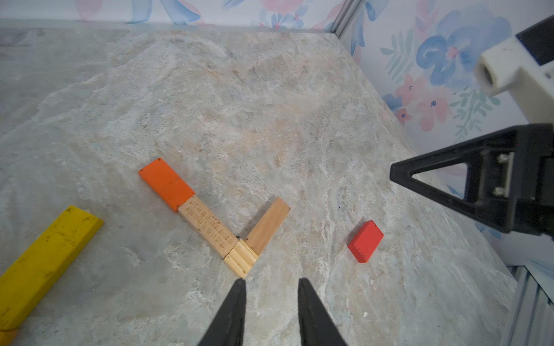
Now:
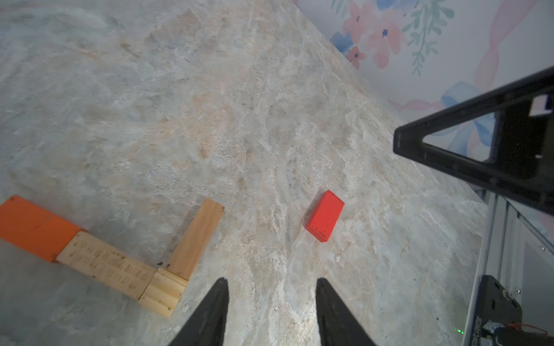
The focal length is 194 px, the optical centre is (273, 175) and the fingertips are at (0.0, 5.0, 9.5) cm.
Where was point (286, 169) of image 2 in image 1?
[337, 193]
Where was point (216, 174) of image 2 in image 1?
[285, 181]
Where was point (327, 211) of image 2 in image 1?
[368, 237]
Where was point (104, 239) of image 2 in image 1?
[204, 206]
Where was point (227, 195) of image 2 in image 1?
[291, 200]
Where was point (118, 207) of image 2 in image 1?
[215, 185]
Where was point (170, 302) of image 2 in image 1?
[245, 267]
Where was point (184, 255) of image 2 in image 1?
[258, 235]
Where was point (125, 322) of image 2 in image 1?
[208, 272]
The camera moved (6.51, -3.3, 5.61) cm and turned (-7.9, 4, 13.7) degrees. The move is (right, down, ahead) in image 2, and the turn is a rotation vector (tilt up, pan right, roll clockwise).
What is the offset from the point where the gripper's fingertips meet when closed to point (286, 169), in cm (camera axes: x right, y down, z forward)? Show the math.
In image 1: (337, 193)
Lens distortion: small
With the camera's turn undone = (337, 193) rotated by (7.9, -4, -13.7) degrees = (322, 153)
Shift in x = 322 - 286 = 36 px
Pixels from centre = 322 - 273 = 49 px
Depth = (focal length * move right - pixels from centre * move ahead) / shift = (194 * 6.51 - 49 * 5.61) / 36 = (1262.94 - 274.89) / 36 = 988.05 / 36 = 27.4 cm
Right of the camera = (x - centre x) * depth / focal length = (286 - 273) * 27.4 / 194 = 1.8 cm
Down from the camera = (y - centre y) * depth / focal length = (169 - 175) * 27.4 / 194 = -0.8 cm
From the fingertips = (right, down, depth) - fingertips = (1.8, -0.8, 27.4) - (0.0, 5.0, 9.5) = (1.8, -5.8, 17.9) cm
Between the fingers? no
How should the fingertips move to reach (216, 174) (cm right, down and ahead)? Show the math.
In image 1: (285, 181)
Lens distortion: small
With the camera's turn undone = (285, 181) rotated by (7.9, -4, -13.7) degrees = (269, 153)
Shift in x = 269 - 216 = 53 px
Pixels from centre = 269 - 273 = -4 px
Depth = (focal length * move right - pixels from centre * move ahead) / shift = (194 * 6.51 - (-4) * 5.61) / 53 = (1262.94 - (-22.44)) / 53 = 1285.38 / 53 = 24.3 cm
Right of the camera = (x - centre x) * depth / focal length = (216 - 273) * 24.3 / 194 = -7.1 cm
Down from the camera = (y - centre y) * depth / focal length = (174 - 175) * 24.3 / 194 = -0.1 cm
From the fingertips = (right, down, depth) - fingertips = (-7.1, -0.1, 24.3) - (0.0, 5.0, 9.5) = (-7.1, -5.1, 14.8) cm
Between the fingers? no
